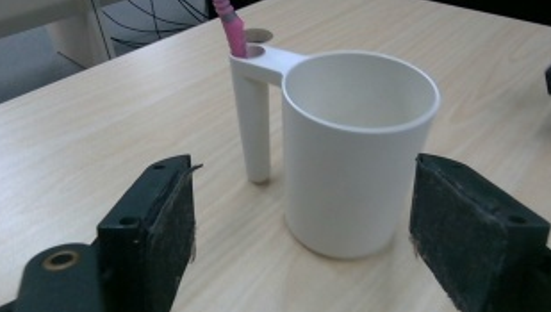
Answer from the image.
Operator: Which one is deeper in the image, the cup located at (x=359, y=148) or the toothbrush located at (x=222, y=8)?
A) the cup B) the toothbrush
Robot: B) the toothbrush
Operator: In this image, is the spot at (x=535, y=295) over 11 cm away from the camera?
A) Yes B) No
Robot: B) No
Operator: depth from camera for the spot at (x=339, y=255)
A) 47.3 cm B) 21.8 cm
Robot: B) 21.8 cm
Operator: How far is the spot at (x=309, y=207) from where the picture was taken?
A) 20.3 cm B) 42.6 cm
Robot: A) 20.3 cm
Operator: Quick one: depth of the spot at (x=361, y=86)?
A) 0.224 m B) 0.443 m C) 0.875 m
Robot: A) 0.224 m
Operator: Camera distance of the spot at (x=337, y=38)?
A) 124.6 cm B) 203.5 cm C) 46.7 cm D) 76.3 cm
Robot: C) 46.7 cm
